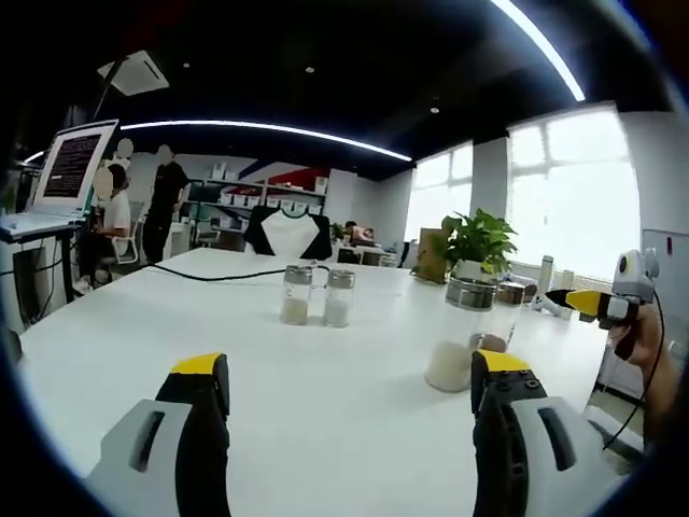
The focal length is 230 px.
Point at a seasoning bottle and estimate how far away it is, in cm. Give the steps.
Pixel: (297, 275)
Edges: (283, 294), (309, 296)
Size in the image = √((309 − 283)² + (296 − 294)²) = 26 px
Physical size ≈ 4.1 cm
Depth = focal length × physical size / size in the image = 230 × 4.1 / 26 = 36.3 cm
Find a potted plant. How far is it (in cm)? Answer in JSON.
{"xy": [477, 245], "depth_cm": 84.8}
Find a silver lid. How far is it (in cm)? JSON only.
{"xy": [472, 295], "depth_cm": 19.6}
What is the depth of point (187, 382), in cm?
6.3
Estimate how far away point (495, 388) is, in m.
0.065
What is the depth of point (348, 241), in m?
3.259
